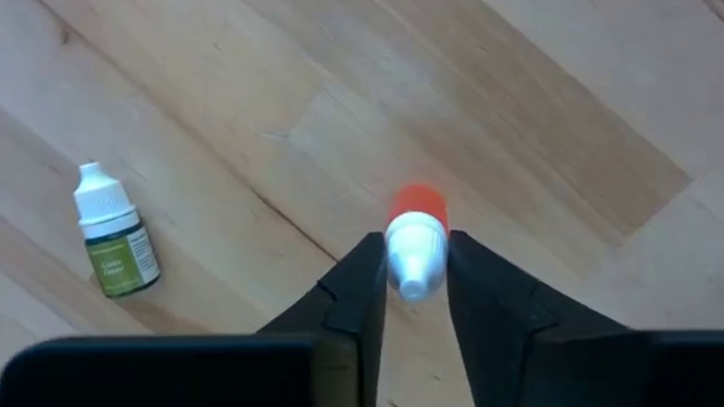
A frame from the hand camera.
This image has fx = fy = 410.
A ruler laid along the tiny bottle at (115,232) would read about 5 centimeters.
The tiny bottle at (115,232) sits 14 centimeters from the camera.
